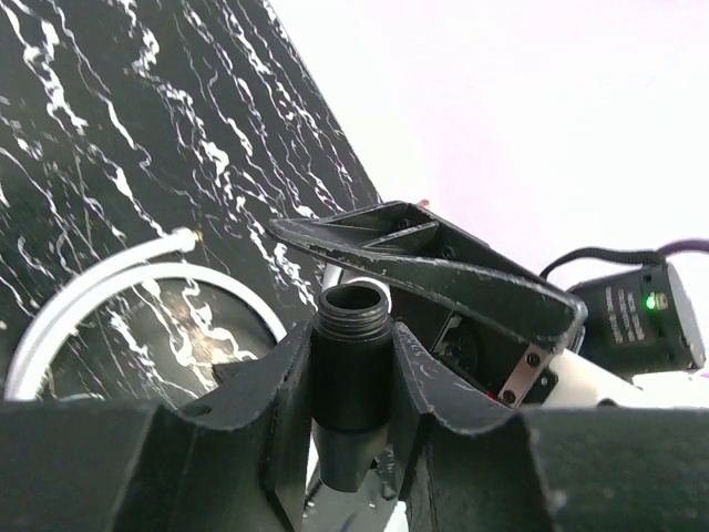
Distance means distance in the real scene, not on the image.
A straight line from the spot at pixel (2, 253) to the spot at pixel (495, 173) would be 645 mm long.
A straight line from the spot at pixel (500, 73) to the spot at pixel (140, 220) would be 530 mm long.
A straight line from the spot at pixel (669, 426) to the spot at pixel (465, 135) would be 721 mm long.
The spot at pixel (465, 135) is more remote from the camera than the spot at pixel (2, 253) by 349 mm.
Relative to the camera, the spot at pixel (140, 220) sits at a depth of 439 mm.
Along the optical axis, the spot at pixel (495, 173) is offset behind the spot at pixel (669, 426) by 672 mm.
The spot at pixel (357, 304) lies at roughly 133 mm from the camera.
